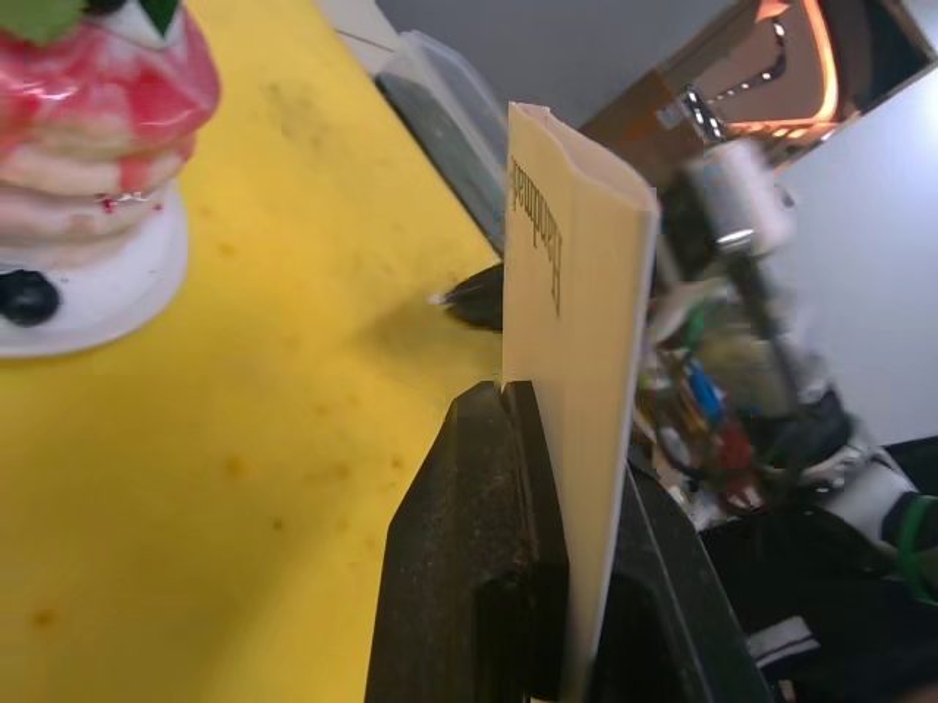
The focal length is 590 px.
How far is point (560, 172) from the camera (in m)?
0.068
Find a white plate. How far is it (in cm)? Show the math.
Location: (112, 296)
Edge pixels: (85, 267), (128, 333)
Apparent size = √((128 - 85)² + (333 - 267)²) = 79 px
Actual size ≈ 2.0 cm
Depth = focal length × actual size / apparent size = 590 × 2.0 / 79 = 14.9 cm
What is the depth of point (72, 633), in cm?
11.2
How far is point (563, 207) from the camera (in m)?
0.067
